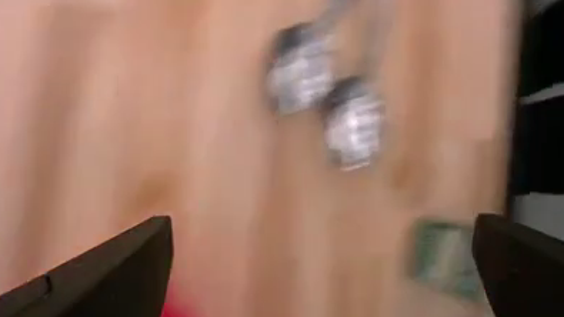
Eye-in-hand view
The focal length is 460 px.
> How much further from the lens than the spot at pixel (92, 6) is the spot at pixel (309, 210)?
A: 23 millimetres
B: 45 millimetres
B
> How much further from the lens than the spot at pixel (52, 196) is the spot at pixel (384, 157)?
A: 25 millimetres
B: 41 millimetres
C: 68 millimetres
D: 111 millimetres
C
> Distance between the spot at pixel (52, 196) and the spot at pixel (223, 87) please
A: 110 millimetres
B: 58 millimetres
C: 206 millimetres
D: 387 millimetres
A
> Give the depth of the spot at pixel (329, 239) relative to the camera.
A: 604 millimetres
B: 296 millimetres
B
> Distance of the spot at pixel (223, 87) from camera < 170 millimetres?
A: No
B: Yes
A
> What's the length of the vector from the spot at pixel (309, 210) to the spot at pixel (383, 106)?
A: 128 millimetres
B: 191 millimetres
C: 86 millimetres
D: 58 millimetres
C
